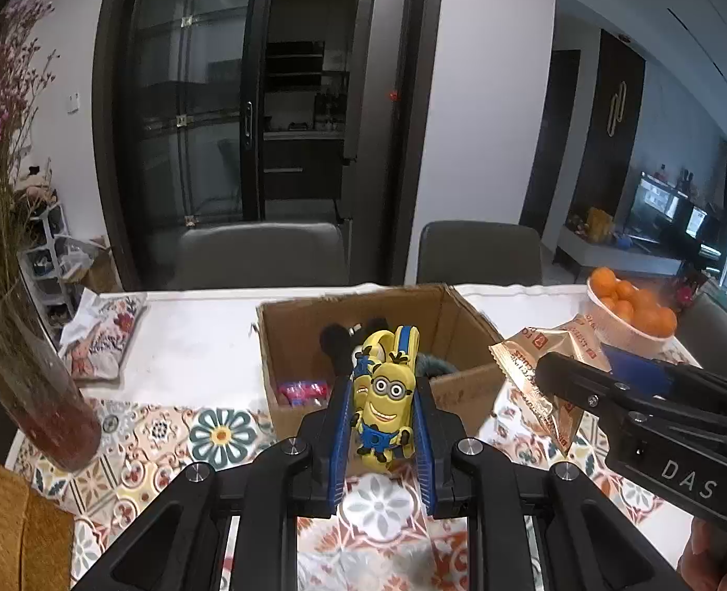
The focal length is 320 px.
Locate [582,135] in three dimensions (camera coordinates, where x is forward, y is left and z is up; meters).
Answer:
(2.050, -1.878, 1.417)

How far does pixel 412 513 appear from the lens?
290 mm

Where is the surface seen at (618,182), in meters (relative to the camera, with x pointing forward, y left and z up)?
(2.221, -2.437, 1.128)

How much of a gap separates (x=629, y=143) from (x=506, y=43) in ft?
6.855

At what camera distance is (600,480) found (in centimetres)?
29.6

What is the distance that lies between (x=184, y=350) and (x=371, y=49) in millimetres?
1510

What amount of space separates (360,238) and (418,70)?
962 millimetres

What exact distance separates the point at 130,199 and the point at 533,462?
1910 mm

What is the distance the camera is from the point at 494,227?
75.3cm

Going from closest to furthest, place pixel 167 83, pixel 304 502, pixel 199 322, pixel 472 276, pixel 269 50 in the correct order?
pixel 304 502, pixel 199 322, pixel 472 276, pixel 167 83, pixel 269 50

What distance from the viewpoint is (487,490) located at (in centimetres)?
5.9

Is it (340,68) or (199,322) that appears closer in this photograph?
(199,322)

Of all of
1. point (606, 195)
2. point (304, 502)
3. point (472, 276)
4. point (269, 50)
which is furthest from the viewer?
point (269, 50)

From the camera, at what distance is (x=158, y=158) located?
4.064ft

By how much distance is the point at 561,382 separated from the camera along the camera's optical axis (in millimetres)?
119

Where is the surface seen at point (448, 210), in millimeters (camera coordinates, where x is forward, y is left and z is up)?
(1482, -411, 412)

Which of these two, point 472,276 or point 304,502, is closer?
point 304,502

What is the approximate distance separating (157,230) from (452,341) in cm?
166.4

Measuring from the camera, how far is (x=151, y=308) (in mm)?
558

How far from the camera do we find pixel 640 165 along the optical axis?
2.065m

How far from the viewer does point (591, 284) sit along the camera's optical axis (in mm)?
604

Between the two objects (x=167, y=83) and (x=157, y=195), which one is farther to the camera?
(x=157, y=195)

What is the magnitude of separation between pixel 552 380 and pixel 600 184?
317.3 centimetres
